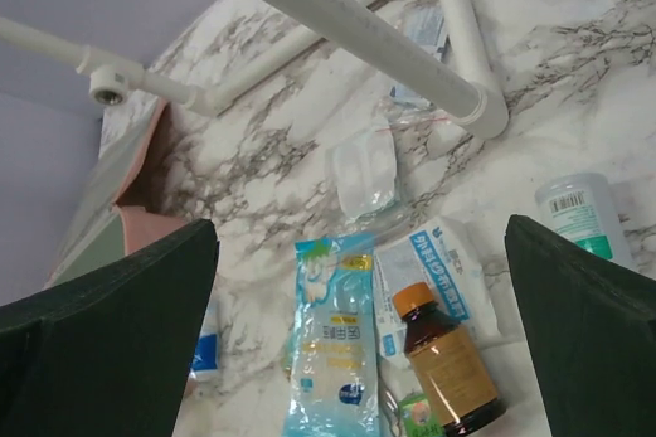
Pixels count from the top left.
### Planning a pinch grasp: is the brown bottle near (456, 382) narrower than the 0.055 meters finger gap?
yes

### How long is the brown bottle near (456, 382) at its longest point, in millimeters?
about 98 millimeters

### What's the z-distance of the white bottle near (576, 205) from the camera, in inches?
about 11.5 inches

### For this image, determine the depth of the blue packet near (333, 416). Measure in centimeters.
about 39.5 centimeters

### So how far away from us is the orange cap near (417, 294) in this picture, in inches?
about 13.6 inches

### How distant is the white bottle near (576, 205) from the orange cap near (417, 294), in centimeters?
about 12.4 centimeters

